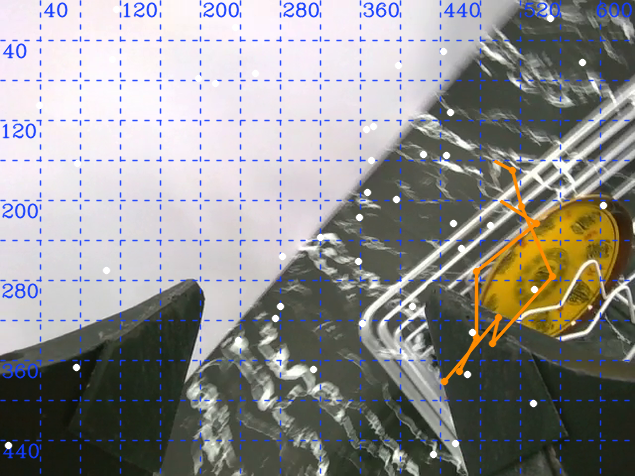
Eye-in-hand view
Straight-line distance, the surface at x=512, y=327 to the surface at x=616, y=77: 0.489 m.
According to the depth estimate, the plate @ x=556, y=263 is 0.314 m from the camera.
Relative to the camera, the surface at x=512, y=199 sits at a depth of 0.426 m.
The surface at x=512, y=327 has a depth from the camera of 0.098 m.
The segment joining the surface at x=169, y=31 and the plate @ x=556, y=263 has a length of 0.340 m.
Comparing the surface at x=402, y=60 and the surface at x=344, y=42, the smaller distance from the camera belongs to the surface at x=344, y=42.
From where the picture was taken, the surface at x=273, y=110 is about 0.355 m away.
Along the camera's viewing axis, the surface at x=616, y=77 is 0.434 m out.
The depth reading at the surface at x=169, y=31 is 0.258 m.
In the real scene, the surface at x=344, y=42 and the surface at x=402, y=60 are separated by 0.102 m, point to point.
